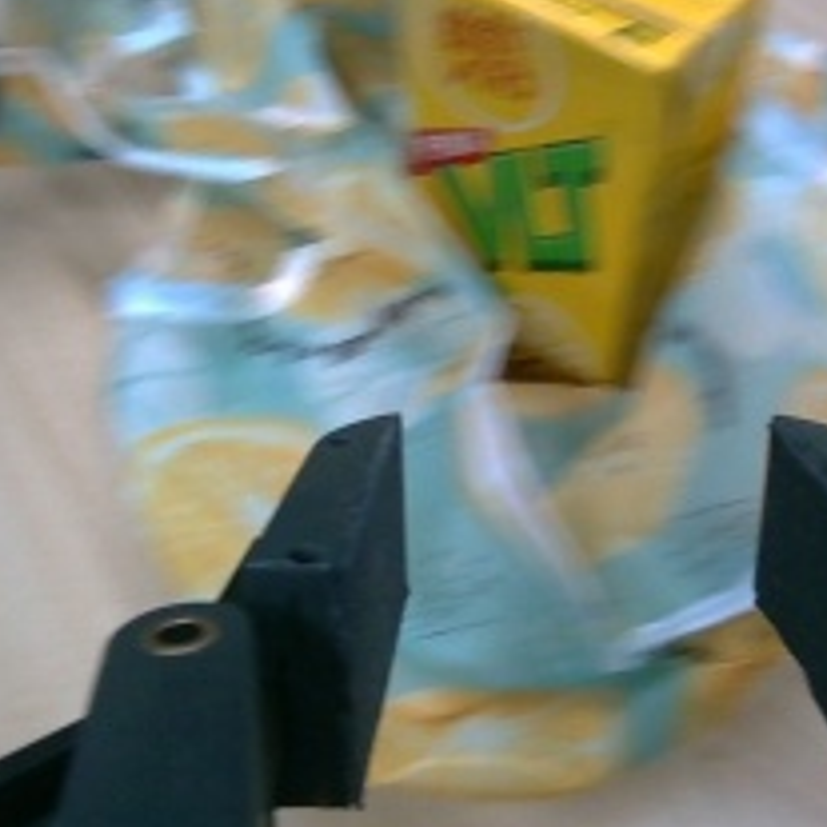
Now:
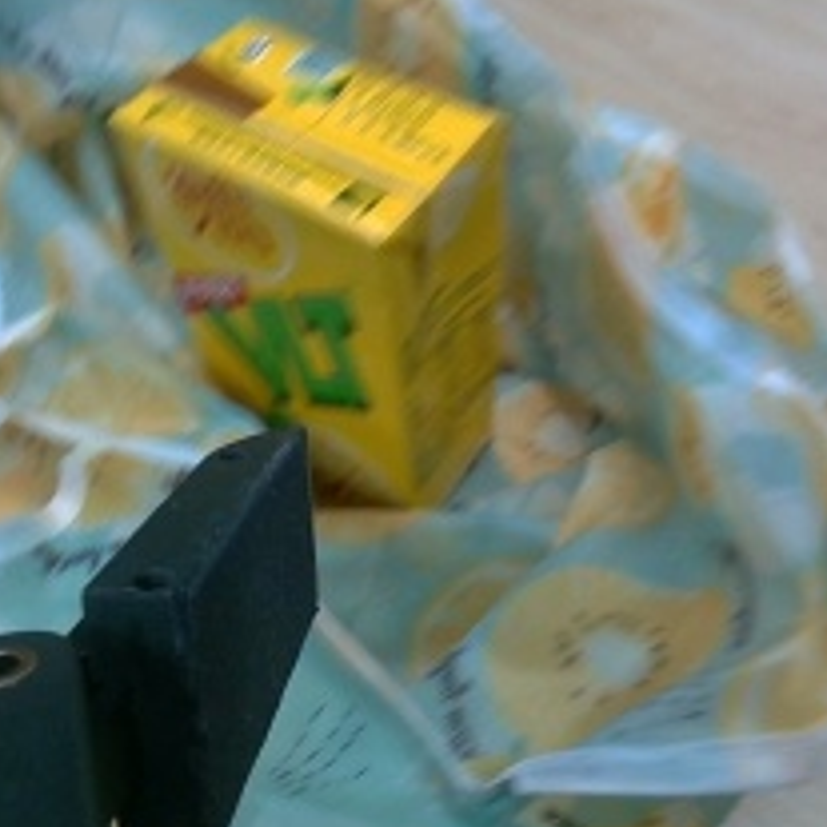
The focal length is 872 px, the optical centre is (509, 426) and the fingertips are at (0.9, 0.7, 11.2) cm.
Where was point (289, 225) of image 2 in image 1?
[561, 61]
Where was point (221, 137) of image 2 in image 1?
out of view
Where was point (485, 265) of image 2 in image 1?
[711, 142]
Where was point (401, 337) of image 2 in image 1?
[643, 190]
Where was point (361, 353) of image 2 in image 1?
[599, 207]
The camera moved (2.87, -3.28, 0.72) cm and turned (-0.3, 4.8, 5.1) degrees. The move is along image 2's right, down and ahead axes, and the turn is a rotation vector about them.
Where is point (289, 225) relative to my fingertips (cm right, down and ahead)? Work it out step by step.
Same point in image 1: (561, 61)
Lens distortion: small
Without the rotation = (561, 61) rotated by (0.3, -4.8, -5.1) degrees = (455, 56)
Parallax in y = 56 - 225 = -169 px
Pixels from centre = 56 - 426 = -370 px
Depth = (focal length · move down - pixels from centre · move ahead) / parallax = (872 · (-3.28) - (-370) · 0.72) / (-169) = (-2860.16 - (-266.4)) / (-169) = -2593.76 / (-169) = 15.3 cm
Right of the camera = (x - centre x) · depth / focal length = (289 - 509) · 15.3 / 872 = -3.9 cm
Down from the camera = (y - centre y) · depth / focal length = (225 - 426) · 15.3 / 872 = -3.5 cm
Offset = (right, down, depth) - fingertips = (-3.9, -3.5, 15.3) - (0.9, 0.7, 11.2) = (-4.8, -4.2, 4.1) cm
Between the fingers? no
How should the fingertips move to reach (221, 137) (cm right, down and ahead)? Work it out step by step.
Same point in image 1: out of view, so can't triangulate
Depth by eye ≈ 15.4 cm
Right of the camera = (x - centre x) · depth / focal length = (221 - 509) · 15.4 / 872 = -5.1 cm
Down from the camera = (y - centre y) · depth / focal length = (137 - 426) · 15.4 / 872 = -5.1 cm
Offset = (right, down, depth) - fingertips = (-5.1, -5.1, 15.4) - (0.9, 0.7, 11.2) = (-6.0, -5.8, 4.2) cm
Between the fingers? no
